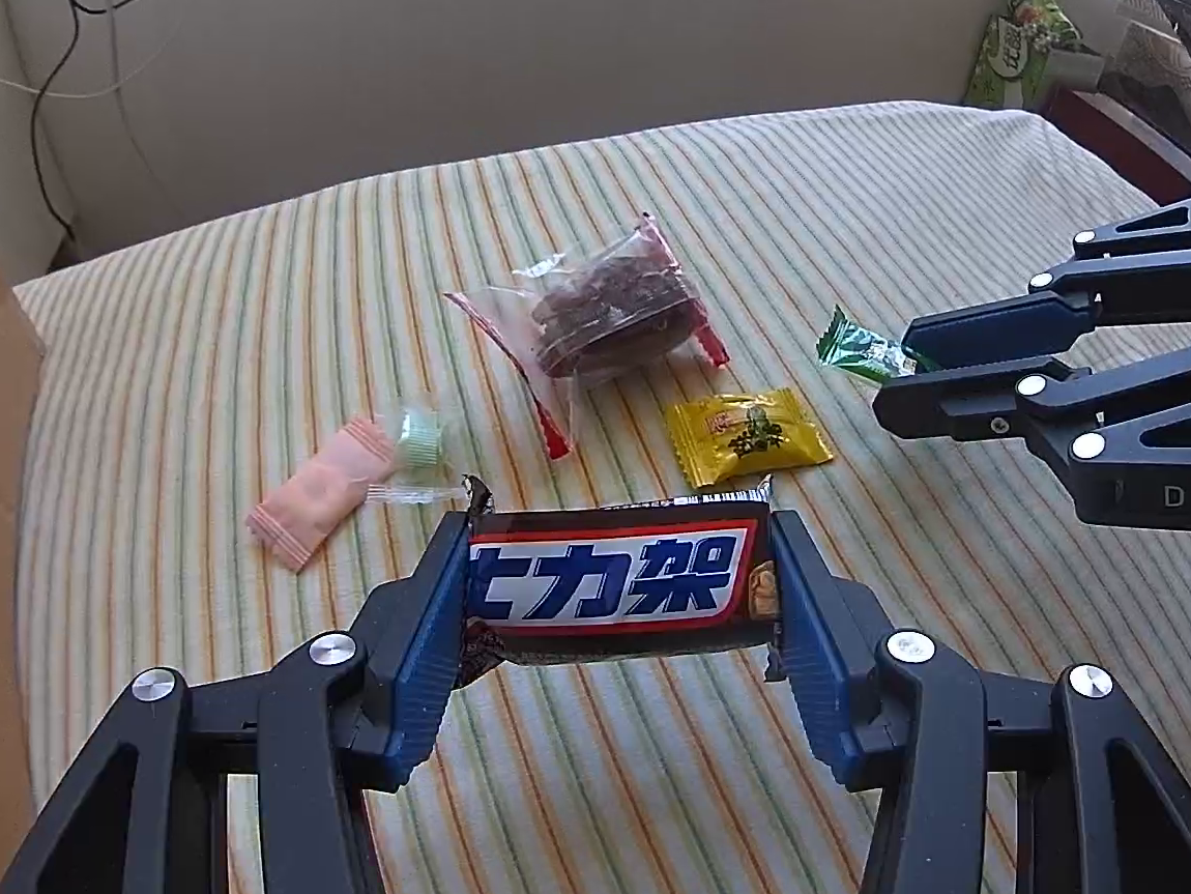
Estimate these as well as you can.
The pink sachet is where the yellow candy has to end up. Which way does it move, left or right?
A: left
B: right
A
Horizontally in the photo, is the path from the green packet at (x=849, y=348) to the pink sachet to the right or to the left?
A: right
B: left
B
Is the yellow candy slimmer than 11 mm?
A: Yes
B: No
B
Assuming the pink sachet stays put, should the green packet be carried down or up in the picture to reach it?
A: down
B: up
A
